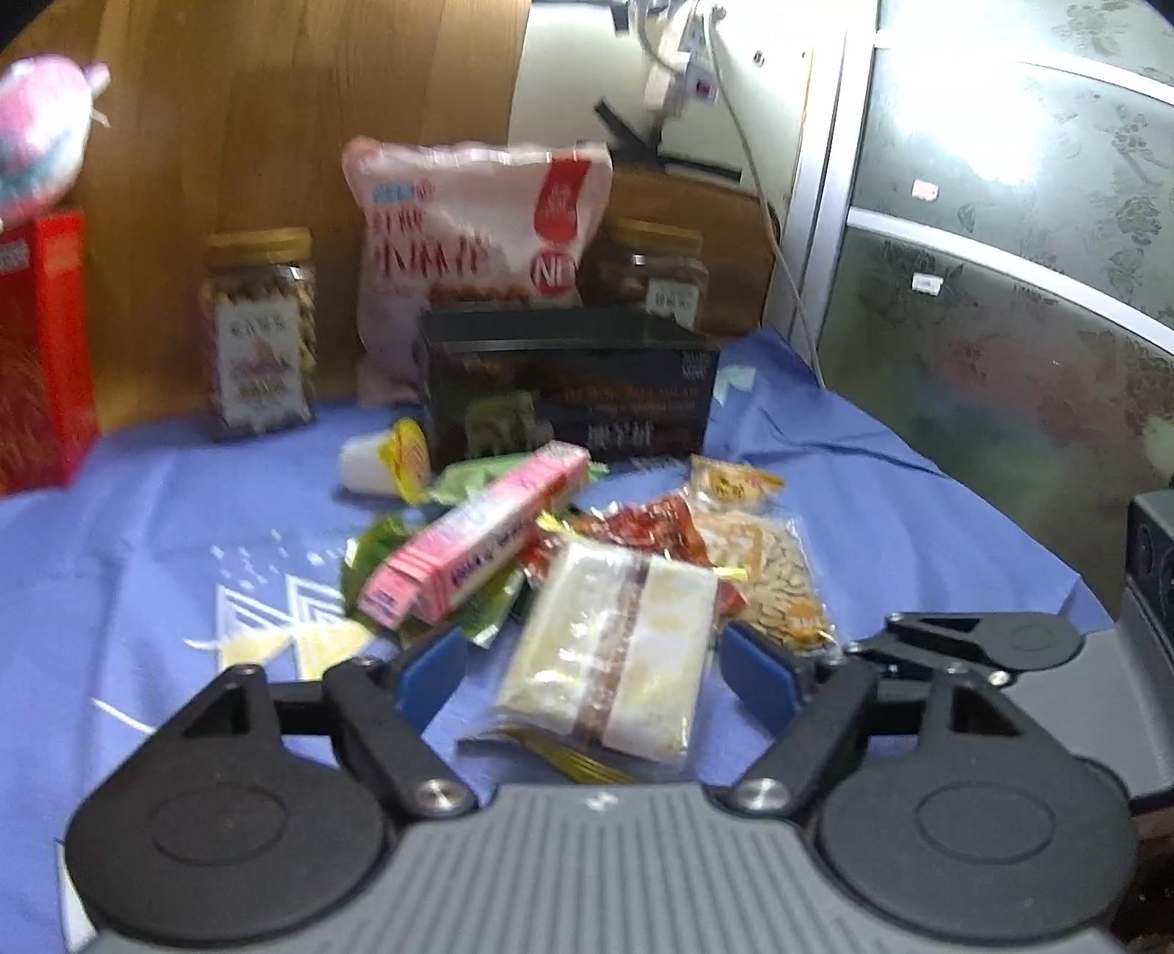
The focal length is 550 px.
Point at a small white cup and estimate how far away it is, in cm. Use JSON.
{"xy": [376, 467], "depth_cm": 28.6}
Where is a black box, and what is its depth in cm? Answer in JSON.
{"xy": [569, 392], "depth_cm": 34.5}
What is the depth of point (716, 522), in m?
0.285
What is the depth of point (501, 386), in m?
0.327
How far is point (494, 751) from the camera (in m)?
0.173
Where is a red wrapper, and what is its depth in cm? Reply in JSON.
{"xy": [646, 529], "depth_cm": 25.6}
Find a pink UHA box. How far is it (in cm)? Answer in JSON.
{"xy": [478, 547], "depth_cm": 21.4}
